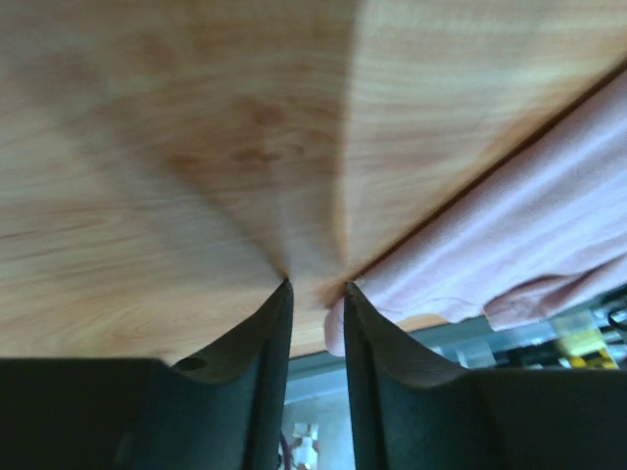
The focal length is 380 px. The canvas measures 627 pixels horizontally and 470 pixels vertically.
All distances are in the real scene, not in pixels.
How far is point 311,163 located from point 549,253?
0.141m

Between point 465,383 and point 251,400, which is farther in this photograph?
point 251,400

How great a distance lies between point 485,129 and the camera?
8.4cm

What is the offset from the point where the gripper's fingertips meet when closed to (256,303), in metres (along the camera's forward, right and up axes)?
(0.012, -0.026, -0.007)

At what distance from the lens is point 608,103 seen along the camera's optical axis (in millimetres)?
80

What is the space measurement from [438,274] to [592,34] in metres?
0.106

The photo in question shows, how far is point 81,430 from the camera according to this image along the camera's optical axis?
30 mm

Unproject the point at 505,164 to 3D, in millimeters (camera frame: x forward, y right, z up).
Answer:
(100, 49, 19)

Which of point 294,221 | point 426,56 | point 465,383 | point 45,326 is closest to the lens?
point 465,383

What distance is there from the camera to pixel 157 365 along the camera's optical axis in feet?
0.115

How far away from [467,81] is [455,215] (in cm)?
5.4

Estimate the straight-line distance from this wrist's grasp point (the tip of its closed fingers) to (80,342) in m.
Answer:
0.101

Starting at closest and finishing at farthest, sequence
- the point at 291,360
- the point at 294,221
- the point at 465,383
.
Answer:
1. the point at 465,383
2. the point at 294,221
3. the point at 291,360

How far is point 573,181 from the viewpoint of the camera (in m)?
0.106

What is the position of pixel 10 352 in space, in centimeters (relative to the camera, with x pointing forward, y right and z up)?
(14.9, -12.2, -4.5)

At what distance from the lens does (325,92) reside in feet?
0.211

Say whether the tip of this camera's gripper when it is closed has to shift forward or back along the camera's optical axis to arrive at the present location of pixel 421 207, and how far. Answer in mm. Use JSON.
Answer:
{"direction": "back", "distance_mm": 36}

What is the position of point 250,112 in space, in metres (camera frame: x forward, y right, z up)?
(0.065, -0.012, 0.021)

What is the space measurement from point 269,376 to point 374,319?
3.4 centimetres

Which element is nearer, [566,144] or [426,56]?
[426,56]

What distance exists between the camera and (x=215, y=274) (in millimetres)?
124

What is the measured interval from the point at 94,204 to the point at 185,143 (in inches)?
1.03

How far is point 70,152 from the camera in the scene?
0.064m

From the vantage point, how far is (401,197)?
0.342 ft

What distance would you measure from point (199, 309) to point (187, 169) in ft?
0.301

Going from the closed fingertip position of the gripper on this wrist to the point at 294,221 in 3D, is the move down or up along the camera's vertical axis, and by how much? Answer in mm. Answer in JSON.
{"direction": "up", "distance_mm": 25}

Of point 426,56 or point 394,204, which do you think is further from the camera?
point 394,204
